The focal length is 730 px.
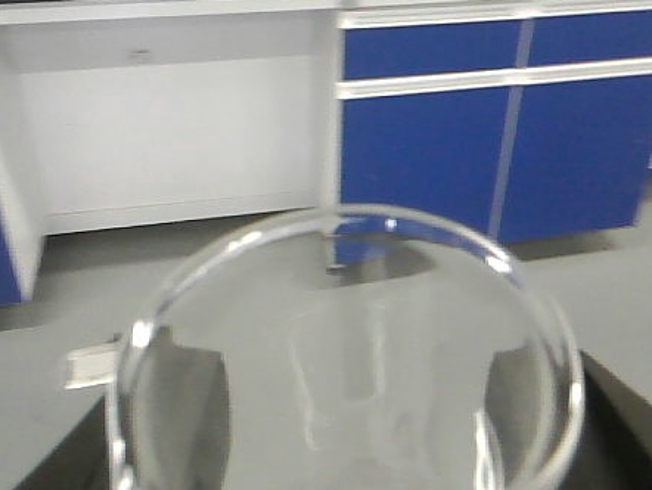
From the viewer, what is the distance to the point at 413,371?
0.403 feet

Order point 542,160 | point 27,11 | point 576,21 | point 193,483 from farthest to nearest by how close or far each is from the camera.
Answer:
point 542,160 → point 576,21 → point 27,11 → point 193,483

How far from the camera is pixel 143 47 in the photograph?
1.708 metres

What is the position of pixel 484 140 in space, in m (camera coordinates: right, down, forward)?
(0.354, -0.233, 1.607)

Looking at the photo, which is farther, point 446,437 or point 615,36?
point 615,36

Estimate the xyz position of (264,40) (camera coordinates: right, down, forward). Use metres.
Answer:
(-0.148, -0.493, 1.743)

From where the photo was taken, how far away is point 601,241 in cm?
194.0

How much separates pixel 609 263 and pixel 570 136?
40.7 cm

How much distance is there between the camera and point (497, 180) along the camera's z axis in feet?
5.506

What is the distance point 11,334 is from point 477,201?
3.601 feet

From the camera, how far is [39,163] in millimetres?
1834

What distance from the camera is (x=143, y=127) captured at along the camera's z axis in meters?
1.825

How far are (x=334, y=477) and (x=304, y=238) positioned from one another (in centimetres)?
3.9

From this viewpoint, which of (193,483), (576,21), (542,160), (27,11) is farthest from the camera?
(542,160)

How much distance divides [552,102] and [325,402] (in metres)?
1.576

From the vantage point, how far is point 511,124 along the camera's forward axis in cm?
159.5

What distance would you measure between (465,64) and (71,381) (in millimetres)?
1045

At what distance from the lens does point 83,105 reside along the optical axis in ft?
5.794

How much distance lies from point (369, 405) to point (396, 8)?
1365 mm

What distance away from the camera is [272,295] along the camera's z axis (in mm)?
123

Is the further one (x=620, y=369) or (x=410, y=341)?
(x=620, y=369)

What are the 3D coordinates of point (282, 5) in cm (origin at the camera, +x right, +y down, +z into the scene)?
(-8.1, -44.5, 133.9)
